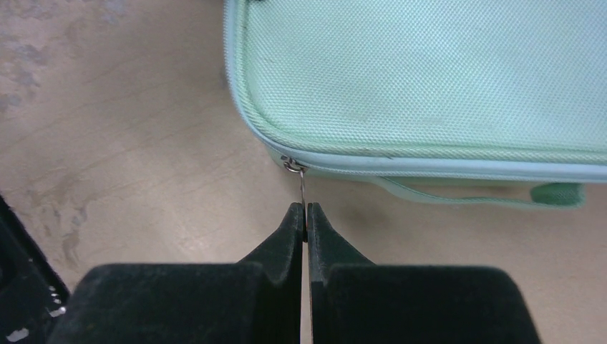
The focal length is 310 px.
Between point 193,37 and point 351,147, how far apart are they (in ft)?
0.589

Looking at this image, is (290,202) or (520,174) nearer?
(520,174)

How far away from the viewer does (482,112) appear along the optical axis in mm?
128

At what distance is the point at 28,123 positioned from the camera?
0.229 m

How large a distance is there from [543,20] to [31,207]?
32.6 centimetres

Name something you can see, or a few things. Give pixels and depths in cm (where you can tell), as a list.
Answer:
- slider [291,165]
- loose strap [494,201]: 21.5 cm

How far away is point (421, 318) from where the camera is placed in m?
0.031

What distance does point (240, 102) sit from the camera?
0.132 meters

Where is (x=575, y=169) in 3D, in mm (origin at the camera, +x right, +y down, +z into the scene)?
(110, -3, 127)

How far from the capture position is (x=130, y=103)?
22.9 centimetres

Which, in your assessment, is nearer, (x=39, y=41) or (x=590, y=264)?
(x=590, y=264)

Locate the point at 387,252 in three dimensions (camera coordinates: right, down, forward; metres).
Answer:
(0.053, 0.051, 0.212)

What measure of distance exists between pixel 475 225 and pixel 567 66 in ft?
0.376

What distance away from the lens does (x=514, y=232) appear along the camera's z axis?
0.212m

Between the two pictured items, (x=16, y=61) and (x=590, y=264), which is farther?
(x=16, y=61)

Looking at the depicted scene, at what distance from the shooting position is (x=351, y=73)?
0.133m

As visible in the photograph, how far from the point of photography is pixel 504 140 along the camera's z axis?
127 millimetres
